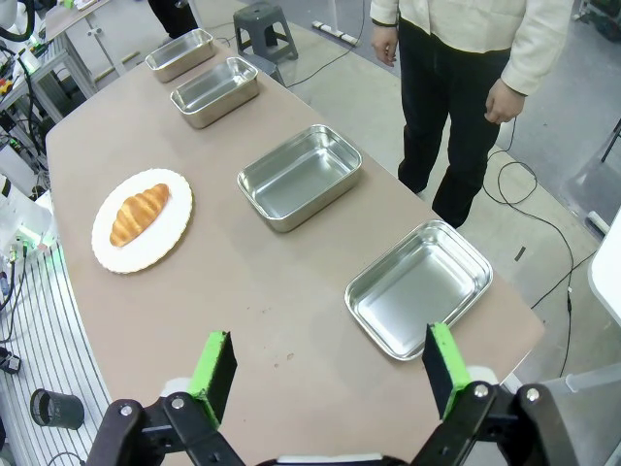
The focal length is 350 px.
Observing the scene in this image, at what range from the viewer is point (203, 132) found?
0.702 metres

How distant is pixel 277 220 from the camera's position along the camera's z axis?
0.516m

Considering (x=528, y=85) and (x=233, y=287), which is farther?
(x=528, y=85)

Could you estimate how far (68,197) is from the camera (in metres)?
0.681

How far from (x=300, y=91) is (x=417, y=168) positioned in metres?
1.123

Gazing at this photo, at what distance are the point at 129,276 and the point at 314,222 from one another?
0.339m

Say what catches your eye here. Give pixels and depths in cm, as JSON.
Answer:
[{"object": "grey stool", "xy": [254, 16], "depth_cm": 205.0}]

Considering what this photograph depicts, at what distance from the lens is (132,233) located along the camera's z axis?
572mm

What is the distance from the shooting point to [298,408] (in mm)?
431

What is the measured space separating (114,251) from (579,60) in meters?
3.350

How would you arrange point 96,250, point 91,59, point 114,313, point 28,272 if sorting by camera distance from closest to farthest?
point 114,313 → point 96,250 → point 28,272 → point 91,59

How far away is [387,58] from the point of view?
925 millimetres

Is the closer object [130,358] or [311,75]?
[130,358]

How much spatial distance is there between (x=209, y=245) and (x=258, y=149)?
0.705 ft

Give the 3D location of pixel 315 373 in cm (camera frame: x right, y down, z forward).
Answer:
(0.6, 17.9, 45.1)

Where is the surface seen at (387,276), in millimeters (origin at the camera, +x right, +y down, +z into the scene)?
(108, 51, 486)

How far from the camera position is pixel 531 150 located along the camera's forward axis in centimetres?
165.4

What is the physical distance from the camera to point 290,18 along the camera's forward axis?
2.664 meters
